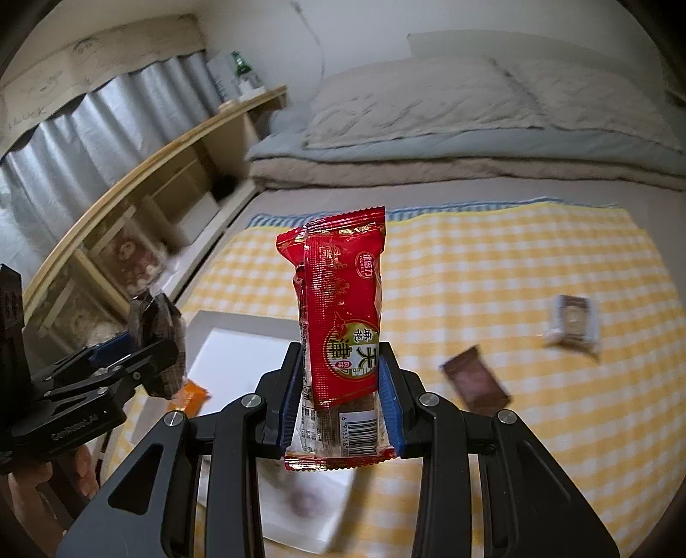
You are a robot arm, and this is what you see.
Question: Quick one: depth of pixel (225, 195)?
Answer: 856mm.

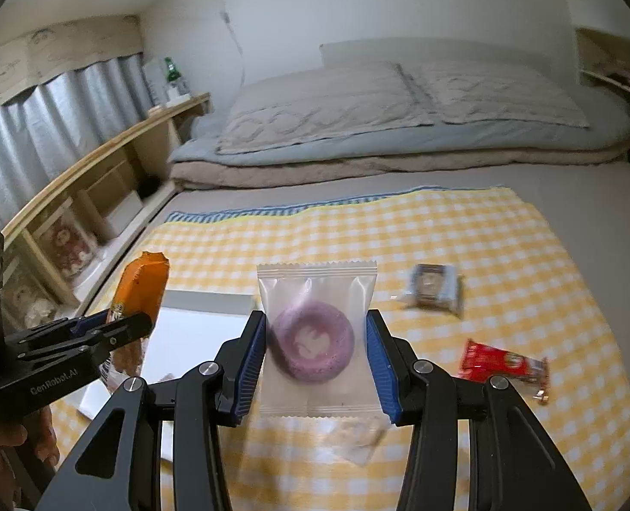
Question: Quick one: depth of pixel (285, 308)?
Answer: 125mm.

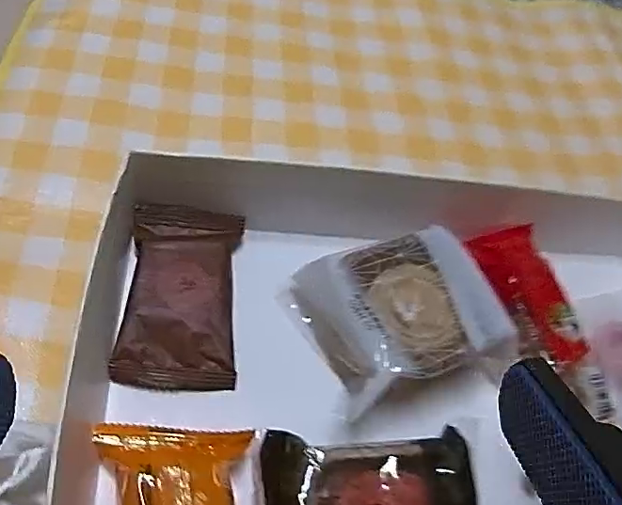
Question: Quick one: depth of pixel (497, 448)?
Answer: 244mm.

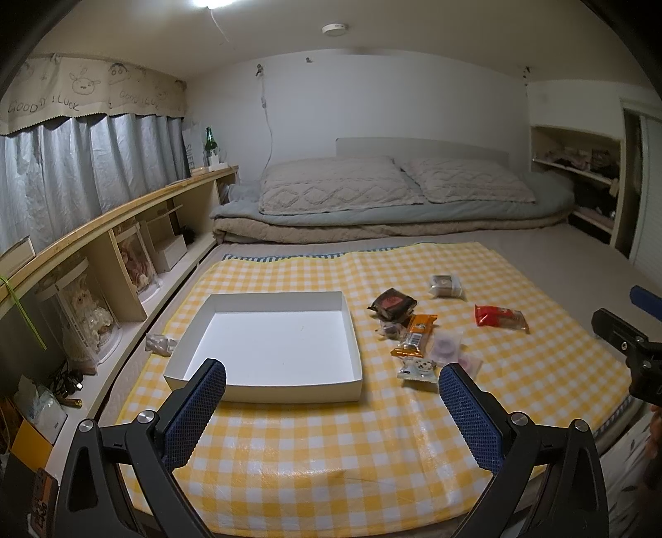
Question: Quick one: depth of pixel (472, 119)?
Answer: 1131mm.

